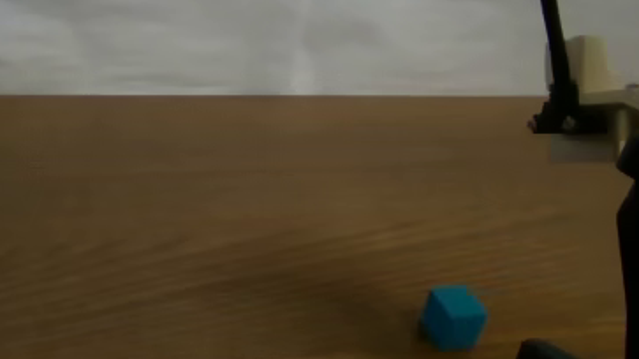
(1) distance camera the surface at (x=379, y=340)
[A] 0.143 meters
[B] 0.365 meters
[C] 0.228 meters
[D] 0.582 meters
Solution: B
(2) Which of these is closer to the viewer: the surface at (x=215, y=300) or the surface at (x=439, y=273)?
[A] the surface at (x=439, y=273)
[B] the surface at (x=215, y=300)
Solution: B
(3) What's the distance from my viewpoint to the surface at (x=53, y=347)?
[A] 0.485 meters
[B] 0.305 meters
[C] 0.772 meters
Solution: B
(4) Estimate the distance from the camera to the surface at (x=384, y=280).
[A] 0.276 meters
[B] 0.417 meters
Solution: B
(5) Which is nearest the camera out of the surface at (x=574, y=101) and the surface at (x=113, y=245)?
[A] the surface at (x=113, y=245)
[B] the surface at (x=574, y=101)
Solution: B
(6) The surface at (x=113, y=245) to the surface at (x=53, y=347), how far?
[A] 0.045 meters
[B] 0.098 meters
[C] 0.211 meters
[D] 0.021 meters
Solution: B
